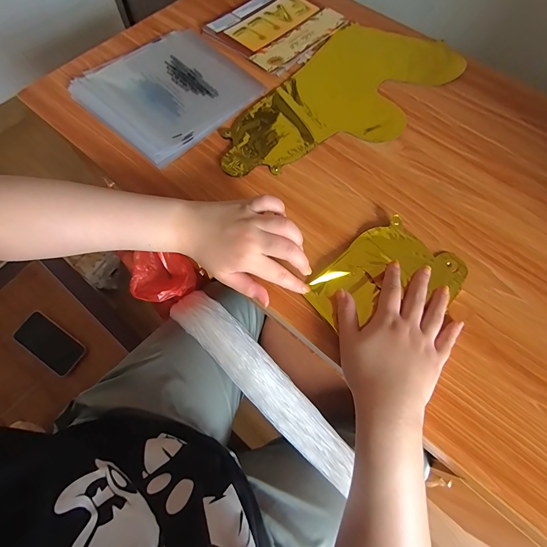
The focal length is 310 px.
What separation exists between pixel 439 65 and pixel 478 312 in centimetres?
41.9

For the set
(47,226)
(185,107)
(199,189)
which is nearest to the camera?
(47,226)

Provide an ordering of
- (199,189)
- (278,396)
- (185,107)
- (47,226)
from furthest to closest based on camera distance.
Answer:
(278,396) → (185,107) → (199,189) → (47,226)

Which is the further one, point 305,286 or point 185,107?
point 185,107

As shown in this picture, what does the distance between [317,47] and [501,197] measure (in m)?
0.374

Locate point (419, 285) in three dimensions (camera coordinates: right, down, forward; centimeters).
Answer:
(16.2, 1.4, 34.7)

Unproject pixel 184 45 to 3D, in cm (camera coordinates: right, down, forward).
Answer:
(-14.7, -37.7, 51.7)

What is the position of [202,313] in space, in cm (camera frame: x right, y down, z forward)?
(-12.8, 7.2, 56.0)

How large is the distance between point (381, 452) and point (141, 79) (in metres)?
0.572

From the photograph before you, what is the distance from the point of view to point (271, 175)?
0.424m

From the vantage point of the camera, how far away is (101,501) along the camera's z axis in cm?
26.5

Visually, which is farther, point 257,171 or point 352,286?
point 257,171

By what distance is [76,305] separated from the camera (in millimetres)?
664

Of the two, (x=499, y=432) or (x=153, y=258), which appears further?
(x=153, y=258)

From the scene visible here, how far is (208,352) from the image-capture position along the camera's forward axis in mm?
536

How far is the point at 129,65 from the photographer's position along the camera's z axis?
48.9cm

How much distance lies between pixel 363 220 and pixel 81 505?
1.298ft

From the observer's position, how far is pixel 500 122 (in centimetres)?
47.1

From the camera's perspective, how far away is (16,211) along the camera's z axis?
0.962ft

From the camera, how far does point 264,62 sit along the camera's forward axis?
496 millimetres

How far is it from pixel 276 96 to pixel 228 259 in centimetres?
30.2

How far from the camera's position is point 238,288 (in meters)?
0.340

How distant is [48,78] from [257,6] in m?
0.364
